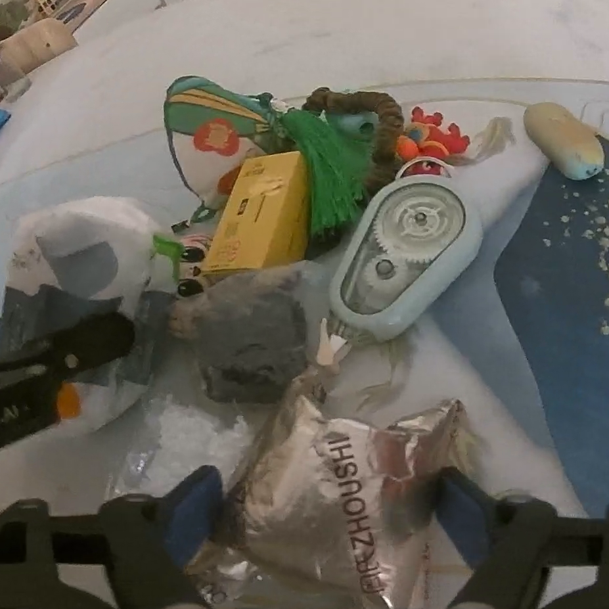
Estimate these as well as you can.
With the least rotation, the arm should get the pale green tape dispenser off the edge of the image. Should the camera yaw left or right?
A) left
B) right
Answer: A
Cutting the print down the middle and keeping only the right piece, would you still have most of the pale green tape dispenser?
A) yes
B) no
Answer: A
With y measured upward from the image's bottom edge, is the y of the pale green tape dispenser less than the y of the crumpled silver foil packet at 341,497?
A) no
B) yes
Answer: A
